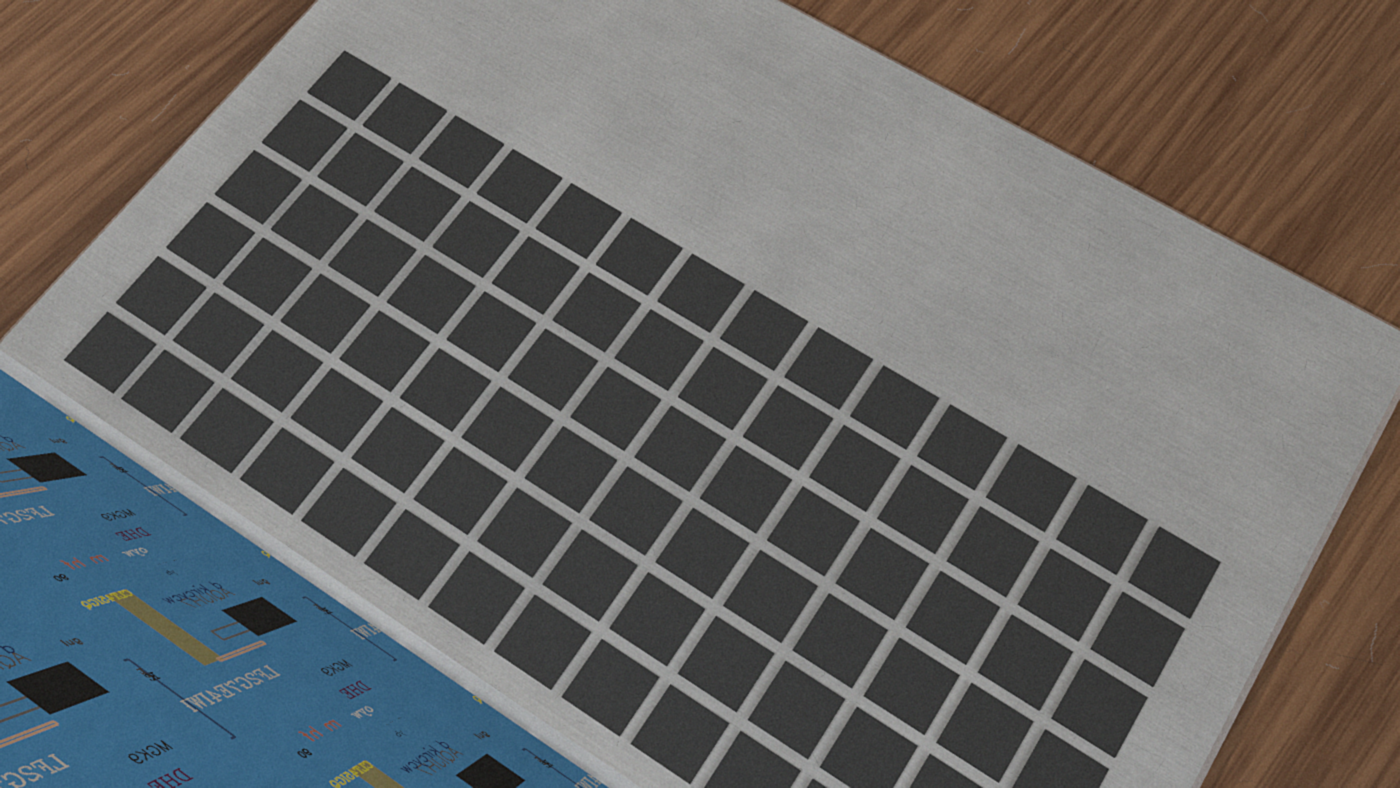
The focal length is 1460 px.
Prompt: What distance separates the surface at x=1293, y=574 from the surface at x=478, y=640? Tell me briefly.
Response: About 8 inches apart.

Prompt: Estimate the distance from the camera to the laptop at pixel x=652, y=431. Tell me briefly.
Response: About 14 inches.

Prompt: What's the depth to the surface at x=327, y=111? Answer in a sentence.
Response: I'd estimate 15 inches.

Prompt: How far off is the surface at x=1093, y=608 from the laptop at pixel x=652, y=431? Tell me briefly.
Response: Roughly 4 inches in a straight line.

